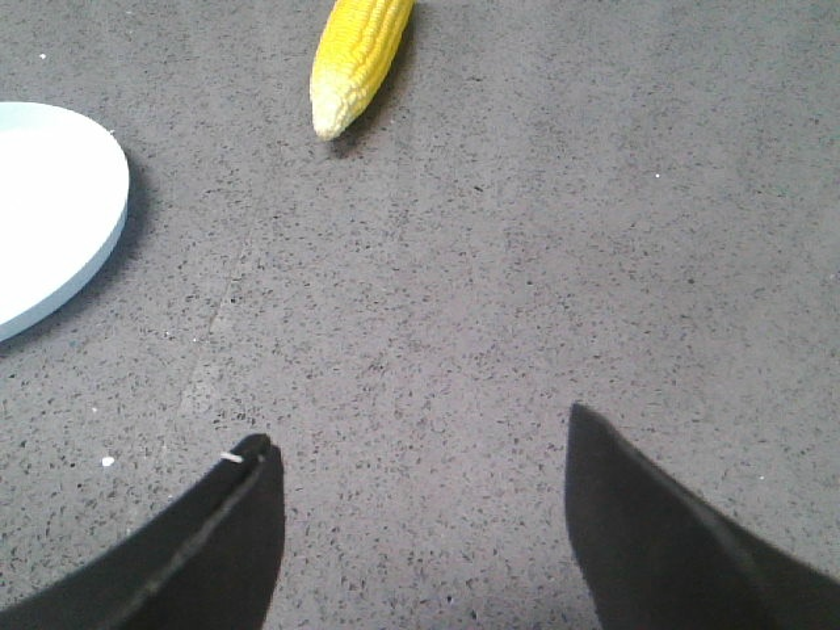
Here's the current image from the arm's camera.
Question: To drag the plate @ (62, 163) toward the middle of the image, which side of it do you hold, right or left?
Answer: right

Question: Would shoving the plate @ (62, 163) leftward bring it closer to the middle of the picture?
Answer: no

